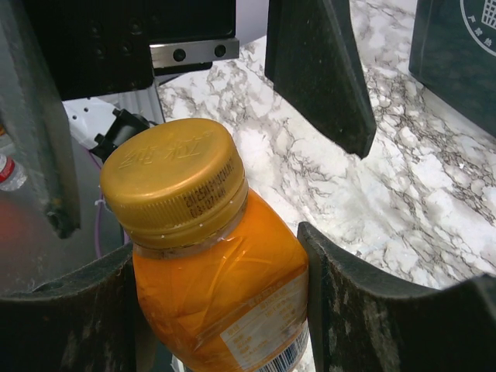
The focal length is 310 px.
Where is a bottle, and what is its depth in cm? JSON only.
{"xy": [221, 266], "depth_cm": 8.6}
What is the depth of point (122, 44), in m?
0.12
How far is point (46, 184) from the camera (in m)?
0.07
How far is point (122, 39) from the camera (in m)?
0.12
